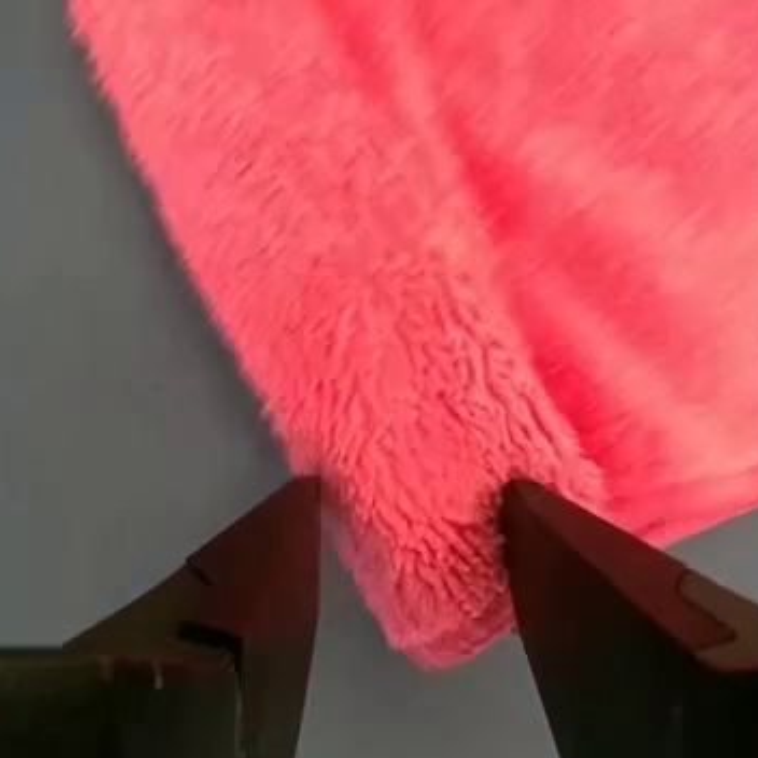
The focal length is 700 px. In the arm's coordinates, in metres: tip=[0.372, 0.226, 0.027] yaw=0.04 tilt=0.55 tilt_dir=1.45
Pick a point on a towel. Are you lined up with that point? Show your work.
Towel: pixel (599, 237)
Going straight down, the gripper lands at: (406, 508)
Error right in the picture ≈ 0.038 m
Error up in the picture ≈ 0.049 m
Picture right, in the arm's axes = (cos(yaw), sin(yaw)) = (cos(0.04), sin(0.04)) = (0.999, 0.040)
Picture up, in the arm's axes = (-sin(yaw), cos(yaw)) = (-0.040, 0.999)
Move = error right · picture right + error up · picture up = 0.038 · (0.999, 0.040) + 0.049 · (-0.040, 0.999) = (0.036, 0.050) m
New position = tip + move = (0.372, 0.226) + (0.036, 0.050) = (0.408, 0.276) m
Length of the move = √(0.036² + 0.050²) = 0.062 m
Lined up (within 0.02 m)? 0.062 ≥ 0.02, so no
